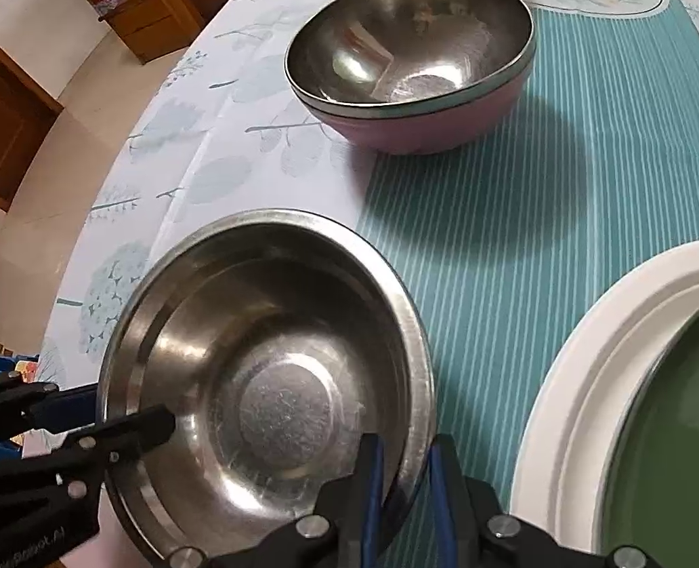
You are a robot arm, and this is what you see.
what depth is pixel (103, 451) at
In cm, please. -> It's about 12.8 cm away.
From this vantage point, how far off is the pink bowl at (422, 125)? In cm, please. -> Roughly 16.3 cm from the viewpoint.
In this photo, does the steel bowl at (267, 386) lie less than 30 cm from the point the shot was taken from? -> yes
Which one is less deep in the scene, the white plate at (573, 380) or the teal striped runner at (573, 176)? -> The white plate.
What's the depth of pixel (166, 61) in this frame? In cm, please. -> Its depth is about 201.6 cm.
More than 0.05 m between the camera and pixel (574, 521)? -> yes
